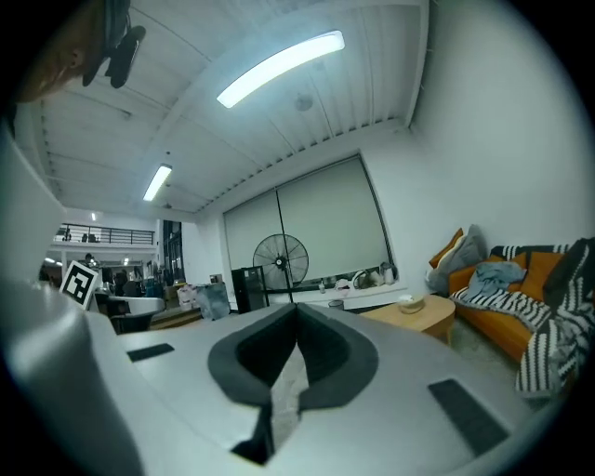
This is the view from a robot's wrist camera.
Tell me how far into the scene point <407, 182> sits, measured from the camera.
5.4 feet

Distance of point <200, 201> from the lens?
10.2 feet

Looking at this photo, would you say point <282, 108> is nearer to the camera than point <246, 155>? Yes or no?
Yes

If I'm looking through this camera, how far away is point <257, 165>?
8.1 feet

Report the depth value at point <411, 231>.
5.3 feet

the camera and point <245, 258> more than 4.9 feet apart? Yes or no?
Yes

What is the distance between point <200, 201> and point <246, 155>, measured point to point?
6.4 feet

